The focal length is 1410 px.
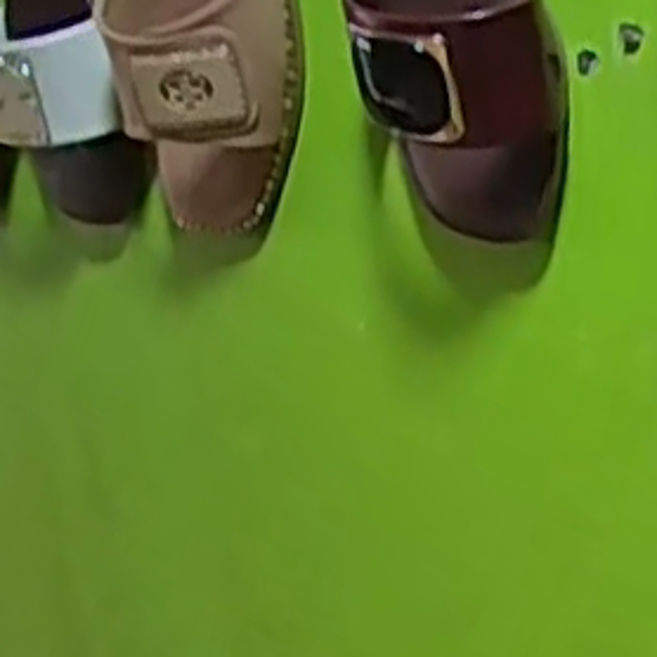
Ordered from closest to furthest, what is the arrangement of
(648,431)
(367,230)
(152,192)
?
(648,431)
(367,230)
(152,192)

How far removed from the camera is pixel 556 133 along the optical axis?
549 mm

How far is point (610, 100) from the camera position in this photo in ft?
1.779

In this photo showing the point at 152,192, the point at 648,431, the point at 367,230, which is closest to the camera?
the point at 648,431

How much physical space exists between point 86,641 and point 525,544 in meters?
0.360

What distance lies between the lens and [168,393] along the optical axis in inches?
30.01

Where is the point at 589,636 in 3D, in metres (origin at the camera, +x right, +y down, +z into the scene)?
(0.115, 0.136, 0.609)

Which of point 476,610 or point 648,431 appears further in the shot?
point 476,610

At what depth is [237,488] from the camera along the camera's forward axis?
746mm

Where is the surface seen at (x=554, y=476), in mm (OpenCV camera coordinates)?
(97, 64, 601)

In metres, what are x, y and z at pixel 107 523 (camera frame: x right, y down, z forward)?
(-0.127, 0.113, 0.828)

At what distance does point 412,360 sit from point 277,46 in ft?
0.496

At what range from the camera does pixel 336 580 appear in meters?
0.710

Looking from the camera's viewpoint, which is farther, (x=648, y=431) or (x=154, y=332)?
(x=154, y=332)

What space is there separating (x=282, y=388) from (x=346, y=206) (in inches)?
4.25

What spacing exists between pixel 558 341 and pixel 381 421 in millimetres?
114

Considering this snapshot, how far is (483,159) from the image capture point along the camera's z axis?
562mm

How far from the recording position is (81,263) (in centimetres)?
76.7

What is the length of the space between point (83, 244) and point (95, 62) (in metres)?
0.119

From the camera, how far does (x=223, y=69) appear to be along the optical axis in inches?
24.34

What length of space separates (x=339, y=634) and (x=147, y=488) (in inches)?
5.82

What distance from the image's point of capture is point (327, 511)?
27.61 inches
